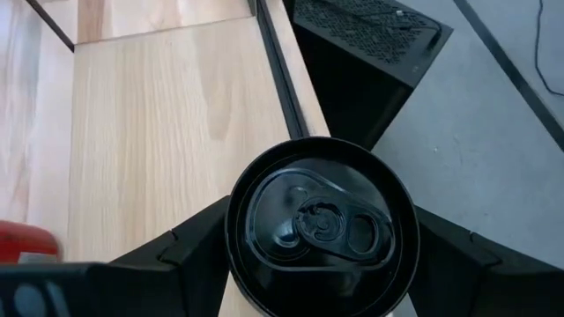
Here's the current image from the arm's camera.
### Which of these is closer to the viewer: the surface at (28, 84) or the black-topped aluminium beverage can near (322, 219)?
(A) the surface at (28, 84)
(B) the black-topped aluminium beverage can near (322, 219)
B

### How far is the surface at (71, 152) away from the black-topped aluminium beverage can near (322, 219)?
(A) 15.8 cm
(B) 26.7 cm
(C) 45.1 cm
B

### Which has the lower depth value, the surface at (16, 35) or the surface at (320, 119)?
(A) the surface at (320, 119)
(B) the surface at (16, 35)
A

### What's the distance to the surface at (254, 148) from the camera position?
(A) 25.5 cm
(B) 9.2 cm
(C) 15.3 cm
A

